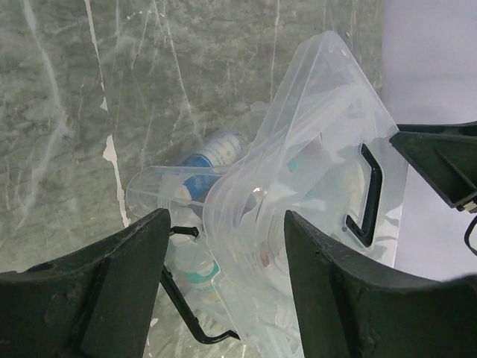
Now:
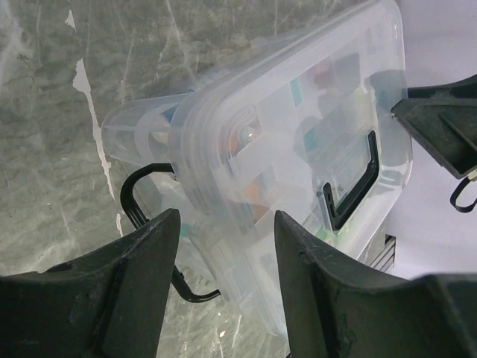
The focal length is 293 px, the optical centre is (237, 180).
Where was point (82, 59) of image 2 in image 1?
[111, 134]
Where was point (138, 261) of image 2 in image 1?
on the gripper
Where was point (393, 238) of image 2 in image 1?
hidden
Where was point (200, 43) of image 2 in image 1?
[207, 113]
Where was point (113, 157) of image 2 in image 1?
[135, 215]
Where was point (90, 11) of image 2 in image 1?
[120, 96]
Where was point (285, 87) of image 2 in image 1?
[281, 166]
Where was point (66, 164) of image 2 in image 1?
[94, 222]
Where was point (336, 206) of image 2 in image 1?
moved
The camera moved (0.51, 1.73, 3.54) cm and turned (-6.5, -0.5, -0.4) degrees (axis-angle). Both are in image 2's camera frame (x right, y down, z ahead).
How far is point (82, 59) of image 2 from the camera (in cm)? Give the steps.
Match in image 1: (111, 134)
Lens distortion: small
Corrected for the turn = (111, 134) rotated by (6.5, 0.5, 0.4) degrees = (111, 99)
Shift in y = 99 − 59 = 40 px
Pixels from centre = 99 − 180 = -81 px
Depth = (focal length × move down − pixels from centre × move ahead) / shift = (293 × 1.73 − (-81) × 3.54) / 40 = (506.89 − (-286.74)) / 40 = 793.63 / 40 = 19.8 cm
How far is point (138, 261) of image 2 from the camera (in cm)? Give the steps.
Match in image 1: it moves with the camera, so can't triangulate
Depth by eye ≈ 8.9 cm
